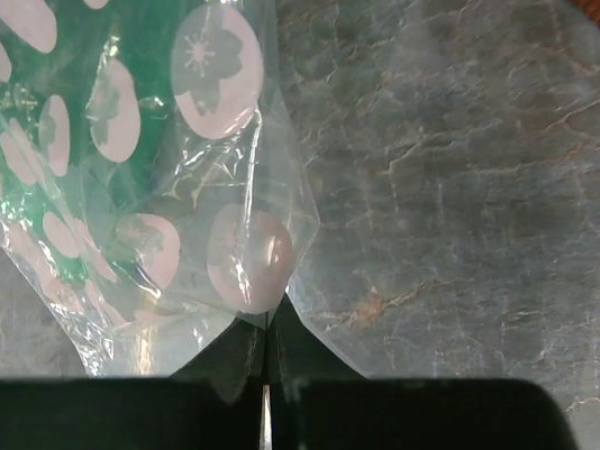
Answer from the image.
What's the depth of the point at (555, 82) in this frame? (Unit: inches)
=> 7.9
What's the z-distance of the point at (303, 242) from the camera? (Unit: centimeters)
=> 24.1
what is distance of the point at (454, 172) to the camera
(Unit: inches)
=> 8.5
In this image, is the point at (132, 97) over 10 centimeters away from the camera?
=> Yep
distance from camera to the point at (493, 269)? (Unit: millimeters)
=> 210
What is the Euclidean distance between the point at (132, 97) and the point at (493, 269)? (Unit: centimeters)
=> 20.5
